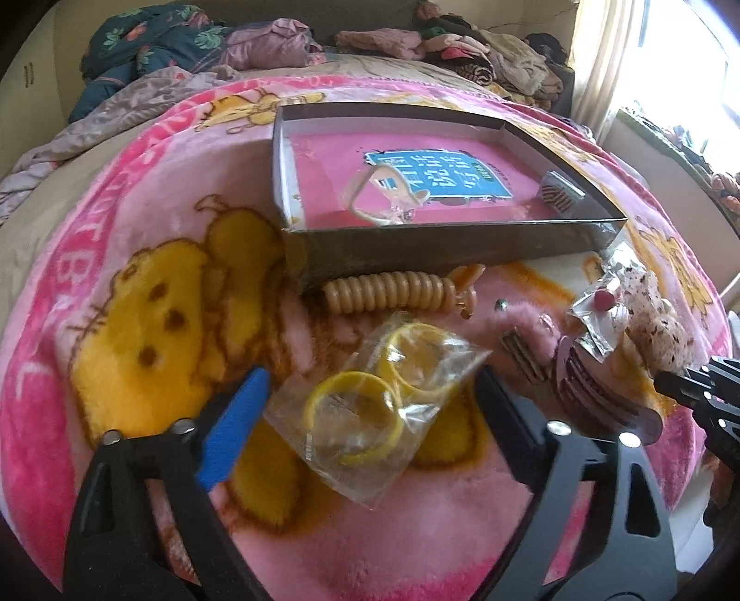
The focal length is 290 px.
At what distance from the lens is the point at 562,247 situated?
0.578 feet

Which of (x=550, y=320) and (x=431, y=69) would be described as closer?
(x=550, y=320)

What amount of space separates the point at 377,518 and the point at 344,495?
16mm

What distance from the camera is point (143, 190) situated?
0.613ft

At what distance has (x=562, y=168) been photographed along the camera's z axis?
0.251 meters

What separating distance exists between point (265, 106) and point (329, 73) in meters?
0.513

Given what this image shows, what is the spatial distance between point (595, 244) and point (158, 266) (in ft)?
1.098

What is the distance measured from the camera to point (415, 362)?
0.110m

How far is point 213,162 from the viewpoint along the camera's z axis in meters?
0.220

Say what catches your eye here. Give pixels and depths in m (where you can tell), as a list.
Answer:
- window (670, 70)
- beige coil hair tie (388, 294)
- blue card (439, 176): 0.229 m
- shallow dark box (439, 259): 0.145 m

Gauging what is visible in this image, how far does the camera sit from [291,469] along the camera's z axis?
90 mm

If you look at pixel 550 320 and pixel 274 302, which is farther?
pixel 274 302

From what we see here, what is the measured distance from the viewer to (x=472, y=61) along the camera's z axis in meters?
1.101

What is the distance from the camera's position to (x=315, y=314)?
5.29 inches

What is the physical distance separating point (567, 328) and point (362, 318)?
0.124m

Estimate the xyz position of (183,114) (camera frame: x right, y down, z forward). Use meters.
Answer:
(-0.288, -0.279, 0.306)

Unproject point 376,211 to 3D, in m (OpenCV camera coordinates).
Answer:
(0.005, -0.056, 0.186)

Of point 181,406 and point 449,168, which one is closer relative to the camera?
point 181,406
